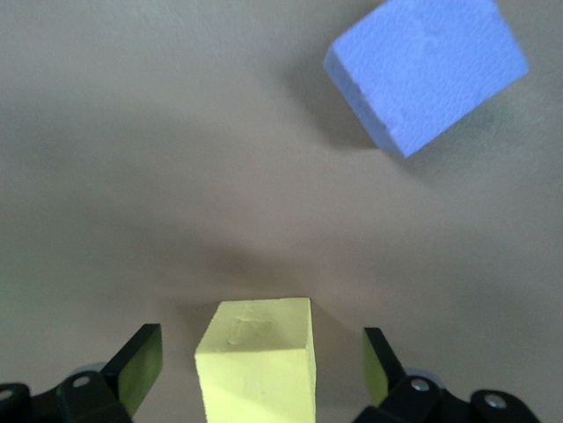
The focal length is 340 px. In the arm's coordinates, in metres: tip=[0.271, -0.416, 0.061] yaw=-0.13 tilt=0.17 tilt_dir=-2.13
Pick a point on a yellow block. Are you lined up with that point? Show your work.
Yellow block: at (258, 360)
Where the gripper would land: (276, 282)
Gap right in the picture ≈ -0.003 m
Gap up in the picture ≈ -0.009 m
Picture right, in the arm's axes = (cos(yaw), sin(yaw)) = (cos(-0.13), sin(-0.13)) = (0.992, -0.130)
Picture up, in the arm's axes = (-sin(yaw), cos(yaw)) = (0.130, 0.992)
Move = gap right * picture right + gap up * picture up = -0.003 * (0.992, -0.130) + (-0.009) * (0.130, 0.992) = (-0.004, -0.009) m
Target = tip + move = (0.271, -0.416) + (-0.004, -0.009) = (0.267, -0.425) m
Length of the move = sqrt((-0.004)^2 + (-0.009)^2) = 0.010 m
Lined up (within 0.02 m)? 0.010 < 0.02, so yes
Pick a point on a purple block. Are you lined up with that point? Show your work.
Purple block: at (427, 70)
Where the gripper would land: (276, 282)
Gap right in the picture ≈ 0.071 m
Gap up in the picture ≈ 0.123 m
Picture right, in the arm's axes = (cos(yaw), sin(yaw)) = (cos(-0.13), sin(-0.13)) = (0.992, -0.130)
Picture up, in the arm's axes = (-sin(yaw), cos(yaw)) = (0.130, 0.992)
Move = gap right * picture right + gap up * picture up = 0.071 * (0.992, -0.130) + 0.123 * (0.130, 0.992) = (0.086, 0.113) m
Target = tip + move = (0.271, -0.416) + (0.086, 0.113) = (0.357, -0.303) m
Length of the move = sqrt(0.086^2 + 0.113^2) = 0.142 m
Lined up (within 0.02 m)? 0.142 >= 0.02, so no
